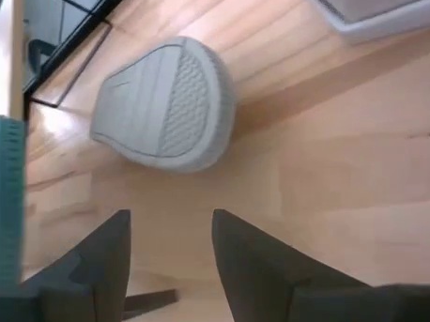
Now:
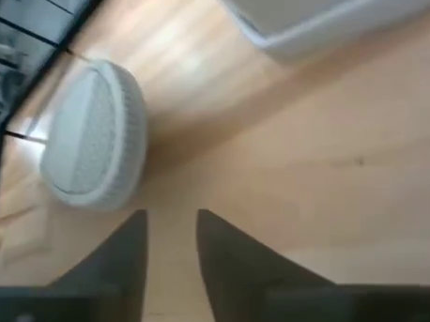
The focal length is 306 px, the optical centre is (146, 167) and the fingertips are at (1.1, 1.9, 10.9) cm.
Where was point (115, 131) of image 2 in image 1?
[209, 102]
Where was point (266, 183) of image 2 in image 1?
[339, 150]
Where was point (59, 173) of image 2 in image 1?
[139, 139]
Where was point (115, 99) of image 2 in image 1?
[208, 74]
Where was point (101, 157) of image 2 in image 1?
[193, 124]
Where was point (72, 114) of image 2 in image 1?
[148, 85]
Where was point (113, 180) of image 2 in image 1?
[209, 145]
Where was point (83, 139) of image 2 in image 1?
[168, 108]
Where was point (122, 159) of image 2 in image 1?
[217, 126]
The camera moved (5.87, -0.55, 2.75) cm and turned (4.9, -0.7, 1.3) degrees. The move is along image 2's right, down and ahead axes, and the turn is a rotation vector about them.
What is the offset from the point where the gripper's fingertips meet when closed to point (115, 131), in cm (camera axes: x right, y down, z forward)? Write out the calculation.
Match in image 1: (209, 102)
Lens distortion: small
With the camera's turn undone = (209, 102) rotated by (-4.9, 0.7, -1.3) degrees = (211, 127)
Disparity in x = 211 - 115 = 96 px
Pixels from centre = 211 - 146 = 65 px
Depth = (focal length × move right - pixels from centre × move ahead) / disparity = (306 × 5.87 - 65 × 2.75) / 96 = (1796.22 - 178.75) / 96 = 1617.47 / 96 = 16.8 cm
Right of the camera = (x - centre x) × depth / focal length = (115 - 146) × 16.8 / 306 = -1.7 cm
Down from the camera = (y - centre y) × depth / focal length = (131 - 167) × 16.8 / 306 = -2.0 cm
Offset = (right, down, depth) - fingertips = (-1.7, -2.0, 16.8) - (1.1, 1.9, 10.9) = (-2.8, -3.9, 5.9) cm
Between the fingers? no
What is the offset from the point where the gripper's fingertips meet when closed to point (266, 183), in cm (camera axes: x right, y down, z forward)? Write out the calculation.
Match in image 1: (339, 150)
Lens distortion: small
With the camera's turn undone = (339, 150) rotated by (-4.9, 0.7, -1.3) degrees = (344, 172)
Disparity in x = 344 - 266 = 78 px
Pixels from centre = 344 - 146 = 198 px
Depth = (focal length × move right - pixels from centre × move ahead) / disparity = (306 × 5.87 - 198 × 2.75) / 78 = (1796.22 - 544.5) / 78 = 1251.72 / 78 = 16.0 cm
Right of the camera = (x - centre x) × depth / focal length = (266 - 146) × 16.0 / 306 = 6.3 cm
Down from the camera = (y - centre y) × depth / focal length = (183 - 167) × 16.0 / 306 = 0.8 cm
Offset = (right, down, depth) - fingertips = (6.3, 0.8, 16.0) - (1.1, 1.9, 10.9) = (5.2, -1.1, 5.1) cm
Between the fingers? no
